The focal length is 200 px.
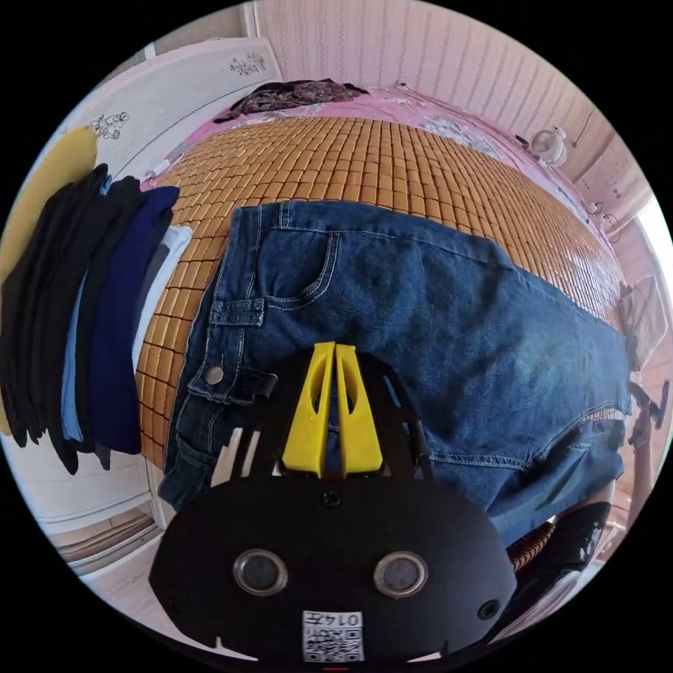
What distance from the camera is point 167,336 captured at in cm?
17.7

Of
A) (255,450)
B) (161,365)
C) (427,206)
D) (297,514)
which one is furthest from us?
(427,206)

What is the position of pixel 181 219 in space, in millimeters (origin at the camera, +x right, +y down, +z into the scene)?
(-250, -196, 216)

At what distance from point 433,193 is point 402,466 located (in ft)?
1.08

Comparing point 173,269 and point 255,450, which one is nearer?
point 255,450

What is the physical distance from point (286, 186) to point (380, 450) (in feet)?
1.05

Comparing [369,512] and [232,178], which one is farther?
[232,178]

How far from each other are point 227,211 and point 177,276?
0.373 feet

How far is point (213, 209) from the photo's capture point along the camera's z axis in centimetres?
21.8

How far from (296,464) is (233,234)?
0.753ft

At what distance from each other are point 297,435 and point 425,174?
38.5 cm

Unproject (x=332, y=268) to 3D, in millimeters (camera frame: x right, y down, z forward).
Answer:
(-5, -67, 171)

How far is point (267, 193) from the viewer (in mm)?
220

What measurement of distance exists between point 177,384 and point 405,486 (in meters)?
0.22

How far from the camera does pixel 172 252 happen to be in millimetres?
174

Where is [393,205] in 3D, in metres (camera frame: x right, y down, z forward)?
(0.071, -0.177, 0.213)

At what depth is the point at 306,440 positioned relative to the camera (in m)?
0.07

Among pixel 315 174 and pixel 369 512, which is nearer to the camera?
pixel 369 512

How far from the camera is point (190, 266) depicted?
0.20 metres

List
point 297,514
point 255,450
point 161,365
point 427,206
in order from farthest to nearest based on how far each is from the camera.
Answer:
point 427,206 → point 161,365 → point 255,450 → point 297,514

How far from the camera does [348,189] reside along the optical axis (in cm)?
21.9

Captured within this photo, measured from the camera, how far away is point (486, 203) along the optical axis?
225 millimetres

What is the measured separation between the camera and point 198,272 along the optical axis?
0.19 m
